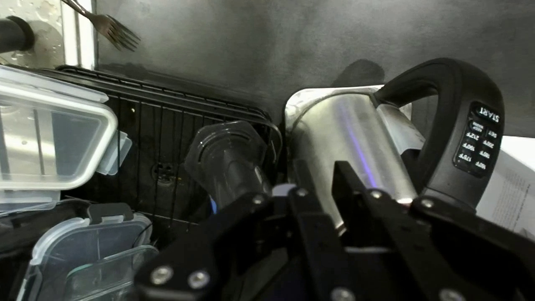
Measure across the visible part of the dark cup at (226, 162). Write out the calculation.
Real size: about 9.8 cm
Endpoints: (190, 176), (265, 148)
Size in the image = sqrt((265 - 190)^2 + (176 - 148)^2) = 80 px
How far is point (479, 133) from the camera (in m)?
0.20
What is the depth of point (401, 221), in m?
0.10
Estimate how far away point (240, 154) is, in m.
0.34
